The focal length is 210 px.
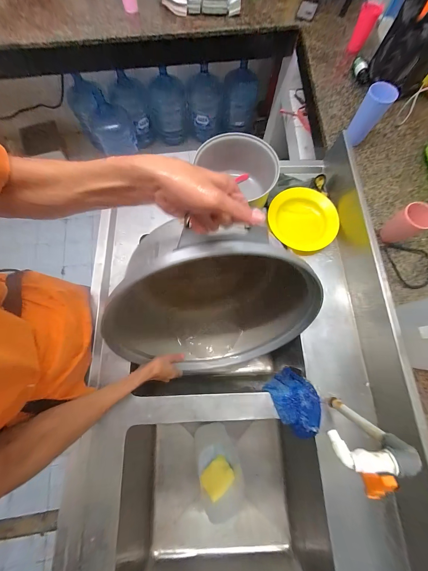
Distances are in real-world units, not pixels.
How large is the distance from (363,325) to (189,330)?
1.608 ft

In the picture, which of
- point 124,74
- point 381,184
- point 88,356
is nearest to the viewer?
point 88,356

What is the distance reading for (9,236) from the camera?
1.490 m

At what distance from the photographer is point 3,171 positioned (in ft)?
0.819

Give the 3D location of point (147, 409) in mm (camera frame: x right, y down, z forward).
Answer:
(-162, 303, 506)

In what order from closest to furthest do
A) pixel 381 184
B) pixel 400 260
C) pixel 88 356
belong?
1. pixel 88 356
2. pixel 400 260
3. pixel 381 184

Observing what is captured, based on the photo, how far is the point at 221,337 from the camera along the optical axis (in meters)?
0.671

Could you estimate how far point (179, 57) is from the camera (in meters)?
1.032

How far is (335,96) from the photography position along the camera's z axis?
2.694 ft

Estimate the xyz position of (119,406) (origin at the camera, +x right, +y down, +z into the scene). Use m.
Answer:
(-0.229, 0.294, 0.503)

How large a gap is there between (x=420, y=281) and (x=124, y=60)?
1505 millimetres

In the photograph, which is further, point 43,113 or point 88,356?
point 43,113

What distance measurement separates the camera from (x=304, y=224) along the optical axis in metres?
0.657

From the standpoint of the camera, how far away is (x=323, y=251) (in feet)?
2.066

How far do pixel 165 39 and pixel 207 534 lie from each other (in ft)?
6.356

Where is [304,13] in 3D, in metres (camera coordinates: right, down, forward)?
(0.444, -1.338, 1.021)

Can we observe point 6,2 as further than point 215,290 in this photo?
Yes

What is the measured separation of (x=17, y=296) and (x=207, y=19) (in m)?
1.388

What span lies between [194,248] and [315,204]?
20.91 inches

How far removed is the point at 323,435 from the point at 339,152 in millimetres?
848

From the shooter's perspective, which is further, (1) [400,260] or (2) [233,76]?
(2) [233,76]

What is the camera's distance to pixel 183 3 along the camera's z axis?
3.040ft

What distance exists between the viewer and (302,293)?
534mm
